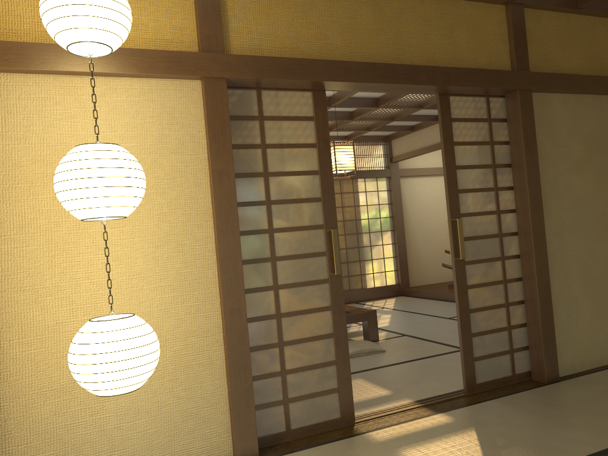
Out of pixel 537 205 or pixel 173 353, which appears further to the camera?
pixel 537 205

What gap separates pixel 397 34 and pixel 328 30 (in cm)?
53

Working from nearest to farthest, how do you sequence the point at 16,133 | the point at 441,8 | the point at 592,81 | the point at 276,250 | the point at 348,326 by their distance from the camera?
the point at 16,133 → the point at 276,250 → the point at 441,8 → the point at 592,81 → the point at 348,326

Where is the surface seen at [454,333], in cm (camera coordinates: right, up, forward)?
(172, -120, 602)

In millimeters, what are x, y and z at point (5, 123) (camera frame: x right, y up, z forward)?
(-1514, 532, 2672)

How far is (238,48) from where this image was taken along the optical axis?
3.19 meters

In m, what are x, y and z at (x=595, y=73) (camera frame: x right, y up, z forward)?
(2.45, 1.30, 4.42)

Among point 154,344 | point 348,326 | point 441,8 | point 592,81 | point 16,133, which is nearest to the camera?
point 154,344

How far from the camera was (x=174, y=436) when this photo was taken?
9.59 feet

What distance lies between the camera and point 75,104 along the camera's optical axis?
9.21ft

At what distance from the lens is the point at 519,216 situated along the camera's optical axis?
4.08 meters

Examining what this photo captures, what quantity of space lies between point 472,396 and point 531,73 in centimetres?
247

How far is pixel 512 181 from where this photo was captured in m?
4.17

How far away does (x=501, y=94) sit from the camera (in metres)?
4.11

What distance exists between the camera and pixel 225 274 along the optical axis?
3.03 meters

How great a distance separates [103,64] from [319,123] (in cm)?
138

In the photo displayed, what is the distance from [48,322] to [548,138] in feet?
12.3

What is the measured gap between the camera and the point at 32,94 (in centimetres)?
273

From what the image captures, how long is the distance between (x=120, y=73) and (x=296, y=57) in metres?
1.09

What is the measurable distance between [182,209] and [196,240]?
19cm

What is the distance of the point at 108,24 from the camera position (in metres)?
2.12

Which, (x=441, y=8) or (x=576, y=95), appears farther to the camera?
(x=576, y=95)
